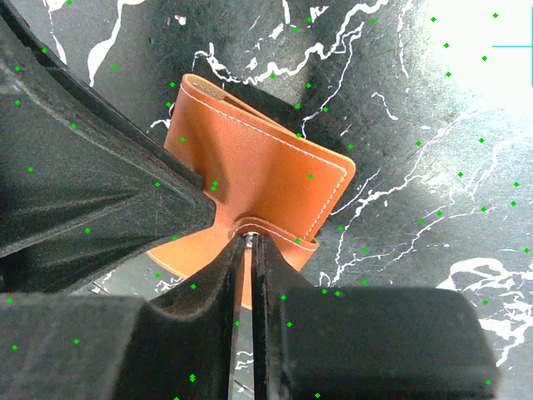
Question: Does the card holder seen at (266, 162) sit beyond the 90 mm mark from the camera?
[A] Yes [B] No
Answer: [A]

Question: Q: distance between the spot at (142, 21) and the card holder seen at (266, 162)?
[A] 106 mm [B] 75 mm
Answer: [B]

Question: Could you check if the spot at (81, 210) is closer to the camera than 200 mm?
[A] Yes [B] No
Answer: [A]

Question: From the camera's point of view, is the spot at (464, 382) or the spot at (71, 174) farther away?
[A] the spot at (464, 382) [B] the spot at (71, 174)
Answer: [B]

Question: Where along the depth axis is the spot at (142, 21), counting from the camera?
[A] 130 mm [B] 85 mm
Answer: [A]

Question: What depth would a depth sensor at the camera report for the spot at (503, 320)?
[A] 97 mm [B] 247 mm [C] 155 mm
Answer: [C]

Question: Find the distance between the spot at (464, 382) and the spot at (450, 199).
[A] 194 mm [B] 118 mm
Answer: [B]

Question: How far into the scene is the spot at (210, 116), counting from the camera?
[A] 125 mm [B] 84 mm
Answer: [A]

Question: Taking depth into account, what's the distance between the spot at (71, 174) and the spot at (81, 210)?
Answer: 11 mm.

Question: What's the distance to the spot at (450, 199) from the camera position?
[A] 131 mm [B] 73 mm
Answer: [A]

